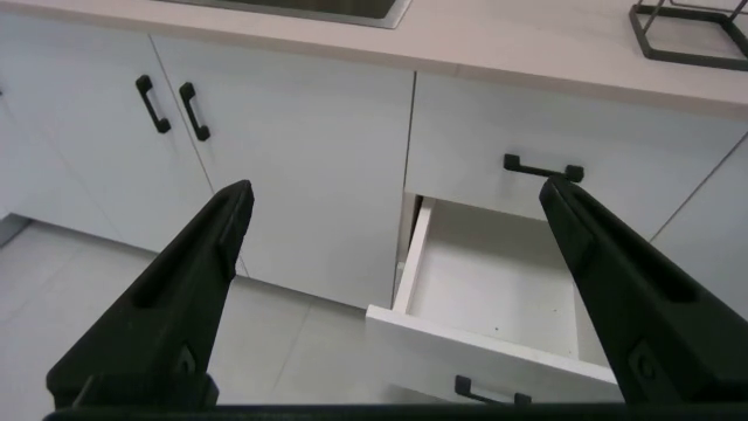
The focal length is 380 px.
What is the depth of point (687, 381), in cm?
7.0
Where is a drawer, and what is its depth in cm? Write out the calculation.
Pixel: (648, 151)
Endpoints: (412, 135), (701, 181)
Size in pixels = sqrt((701 - 412)^2 + (181 - 135)^2) = 293 px
True size ≈ 37.1 cm
Depth = focal length * true size / size in pixels = 380 * 37.1 / 293 = 48.1 cm
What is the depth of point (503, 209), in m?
0.595
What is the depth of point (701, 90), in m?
0.411
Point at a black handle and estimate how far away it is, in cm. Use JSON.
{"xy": [516, 167], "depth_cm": 51.4}
